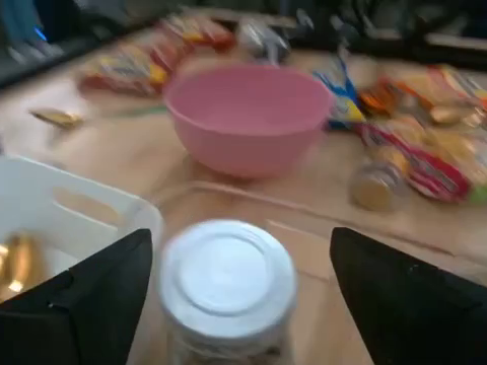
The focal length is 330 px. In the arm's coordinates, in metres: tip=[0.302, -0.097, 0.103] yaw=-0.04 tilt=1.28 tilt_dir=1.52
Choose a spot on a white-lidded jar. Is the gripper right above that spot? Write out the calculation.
White-lidded jar: at (225, 279)
Where the gripper would land: (247, 247)
Offset right in the picture ≈ -0.008 m
Offset up in the picture ≈ -0.011 m
Picture right, in the arm's axes = (cos(yaw), sin(yaw)) = (cos(-0.04), sin(-0.04)) = (0.999, -0.040)
Picture up, in the arm's axes = (-sin(yaw), cos(yaw)) = (0.040, 0.999)
Move = offset right × picture right + offset up × picture up = -0.008 × (0.999, -0.040) + (-0.011) × (0.040, 0.999) = (-0.008, -0.011) m
Target = tip + move = (0.302, -0.097) + (-0.008, -0.011) = (0.294, -0.108) m
Length of the move = √((-0.008)² + (-0.011)²) = 0.014 m
Lined up (within 0.02 m)? 0.014 < 0.02, so yes
